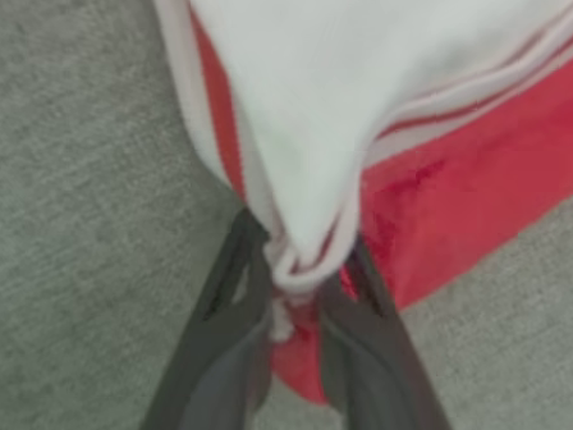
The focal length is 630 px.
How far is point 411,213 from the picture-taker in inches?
4.16

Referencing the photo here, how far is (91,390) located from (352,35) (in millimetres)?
71

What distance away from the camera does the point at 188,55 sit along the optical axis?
0.091 metres

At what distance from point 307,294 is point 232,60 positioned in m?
0.036

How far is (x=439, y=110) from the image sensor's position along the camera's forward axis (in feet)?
0.325

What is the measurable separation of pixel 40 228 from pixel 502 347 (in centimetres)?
8.8

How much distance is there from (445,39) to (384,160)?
0.069 feet

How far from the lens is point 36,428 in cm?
10.3

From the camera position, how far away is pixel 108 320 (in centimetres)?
10.1

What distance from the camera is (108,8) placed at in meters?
0.085

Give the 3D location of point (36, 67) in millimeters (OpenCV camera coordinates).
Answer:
(-35, -21, 86)

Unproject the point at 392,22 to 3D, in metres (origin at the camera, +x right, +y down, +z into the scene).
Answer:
(0.016, -0.029, 0.092)

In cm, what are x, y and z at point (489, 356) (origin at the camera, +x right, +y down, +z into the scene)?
(3.9, 2.7, 12.4)

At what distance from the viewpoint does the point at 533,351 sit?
0.127m

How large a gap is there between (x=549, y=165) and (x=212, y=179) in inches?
2.35

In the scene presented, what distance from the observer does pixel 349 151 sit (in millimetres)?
91

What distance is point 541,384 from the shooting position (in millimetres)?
132

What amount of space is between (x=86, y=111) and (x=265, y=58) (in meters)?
0.027
